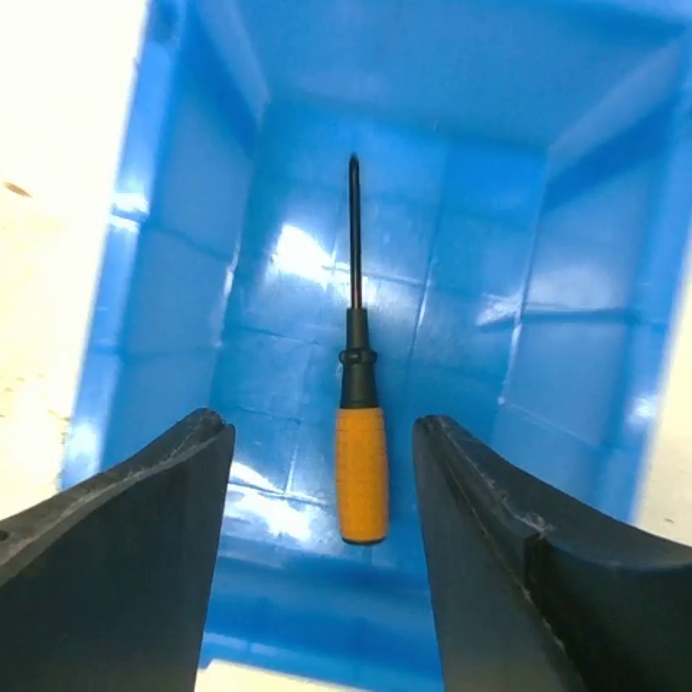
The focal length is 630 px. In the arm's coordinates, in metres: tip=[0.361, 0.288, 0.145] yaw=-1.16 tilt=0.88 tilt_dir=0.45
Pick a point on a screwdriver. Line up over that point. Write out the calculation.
Screwdriver: at (359, 418)
Going straight down, the gripper lands at: (336, 389)
Error right in the image: about 0.011 m
Error up in the image: about -0.010 m
Image right, in the arm's axes = (cos(yaw), sin(yaw)) = (cos(-1.16), sin(-1.16)) = (0.399, -0.917)
Image up, in the arm's axes = (-sin(yaw), cos(yaw)) = (0.917, 0.399)
Move = error right * image right + error up * image up = 0.011 * (0.399, -0.917) + (-0.010) * (0.917, 0.399) = (-0.005, -0.014) m
Target = tip + move = (0.361, 0.288) + (-0.005, -0.014) = (0.356, 0.274) m
Distance to move = sqrt((-0.005)^2 + (-0.014)^2) = 0.015 m
Lined up already (within 0.02 m)? 0.015 < 0.02, so yes
